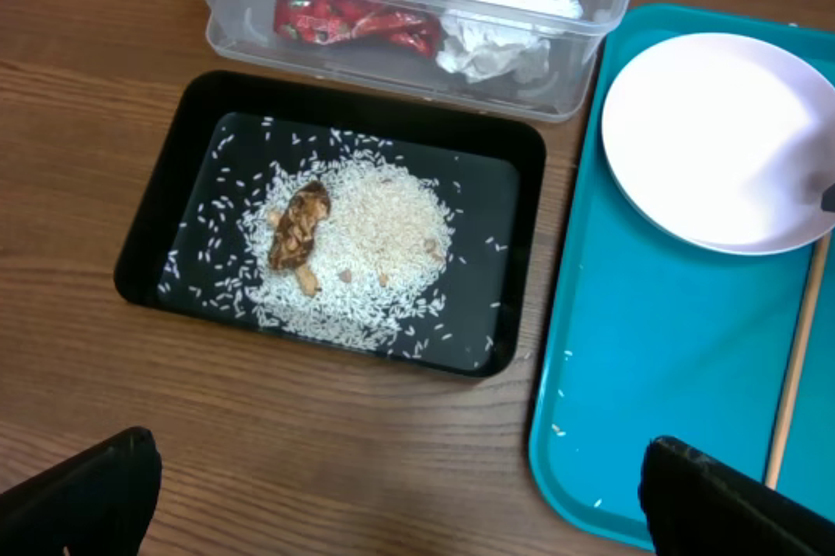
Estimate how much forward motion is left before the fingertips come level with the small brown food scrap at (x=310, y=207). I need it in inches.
about 11.1 in
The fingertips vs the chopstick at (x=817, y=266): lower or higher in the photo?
lower
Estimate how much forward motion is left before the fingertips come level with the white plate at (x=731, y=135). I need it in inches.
about 12.8 in
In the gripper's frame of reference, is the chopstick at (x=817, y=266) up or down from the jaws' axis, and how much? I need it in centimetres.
down: 7.8 cm
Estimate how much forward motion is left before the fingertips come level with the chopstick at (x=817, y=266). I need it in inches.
about 10.1 in
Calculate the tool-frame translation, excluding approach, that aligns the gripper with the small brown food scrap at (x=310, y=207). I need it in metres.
left: 0.067 m / down: 0.043 m
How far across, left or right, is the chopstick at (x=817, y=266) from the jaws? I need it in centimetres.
right: 29.7 cm
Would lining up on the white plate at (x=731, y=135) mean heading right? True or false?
true
